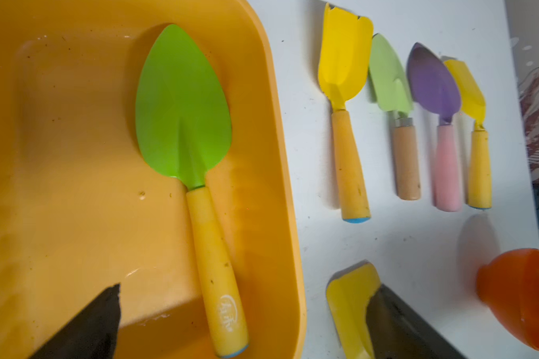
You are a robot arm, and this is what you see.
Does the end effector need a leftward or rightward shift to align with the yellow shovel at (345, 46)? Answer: right
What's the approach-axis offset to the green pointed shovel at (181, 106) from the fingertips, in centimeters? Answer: 12.2 centimeters forward.
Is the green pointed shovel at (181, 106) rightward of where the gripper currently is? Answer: nope
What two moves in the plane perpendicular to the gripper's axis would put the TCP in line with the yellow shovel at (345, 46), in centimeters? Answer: 10.1 centimeters right and 5.0 centimeters up.
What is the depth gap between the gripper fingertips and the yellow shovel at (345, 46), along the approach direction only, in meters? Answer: 0.226 meters forward.
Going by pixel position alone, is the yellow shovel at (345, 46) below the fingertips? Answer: Nope.
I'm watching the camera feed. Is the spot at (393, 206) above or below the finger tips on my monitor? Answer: Above.
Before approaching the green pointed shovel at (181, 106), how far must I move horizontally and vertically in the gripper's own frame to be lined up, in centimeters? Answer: 4.7 centimeters left and 2.5 centimeters up.
